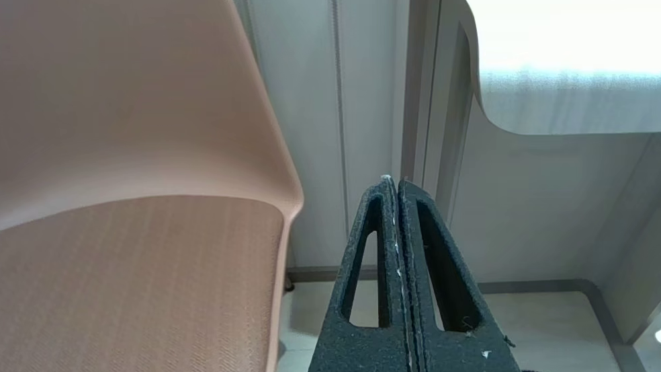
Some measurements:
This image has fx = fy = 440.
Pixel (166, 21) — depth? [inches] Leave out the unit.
21.3
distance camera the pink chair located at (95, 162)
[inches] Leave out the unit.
25.8
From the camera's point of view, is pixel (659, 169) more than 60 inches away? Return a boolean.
False
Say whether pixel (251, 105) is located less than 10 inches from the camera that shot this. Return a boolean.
False
